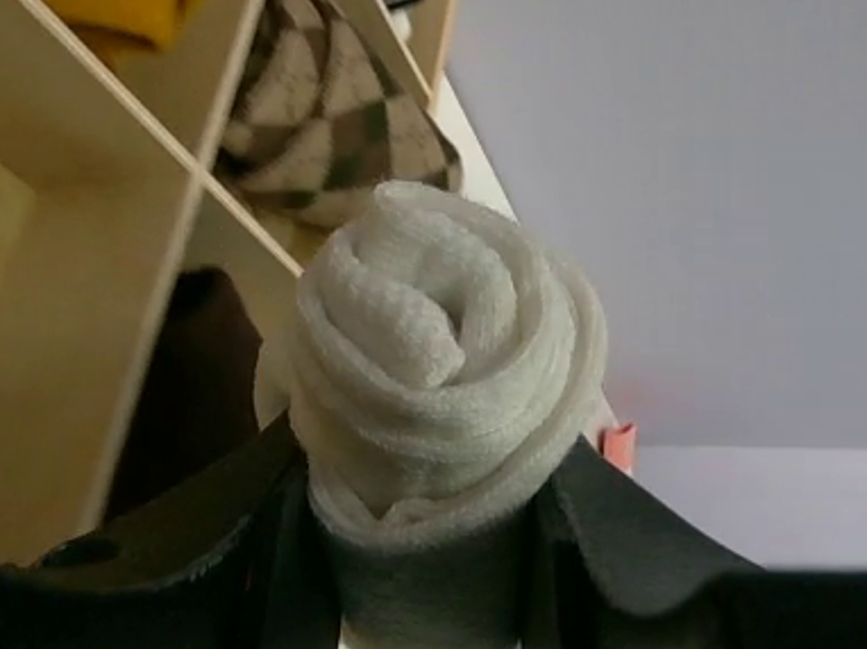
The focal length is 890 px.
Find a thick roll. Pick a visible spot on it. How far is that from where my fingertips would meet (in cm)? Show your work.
Where the fingertips would meet: pixel (437, 392), depth ≈ 14.9 cm
Thick roll: pixel (434, 366), depth ≈ 9.3 cm
Forward = object depth - fingertip depth = 9.3 - 14.9 = -5.6 cm
Right of the fingertips ≈ 0.2 cm
Down from the fingertips ≈ -0.9 cm
Total distance = sqrt(forward^2 + right^2 + down^2) = sqrt((-5.6)^2 + 0.2^2 + (-0.9)^2) = 5.7 cm
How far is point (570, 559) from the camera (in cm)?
7.5
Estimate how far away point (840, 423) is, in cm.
87.7
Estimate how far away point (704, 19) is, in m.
0.435
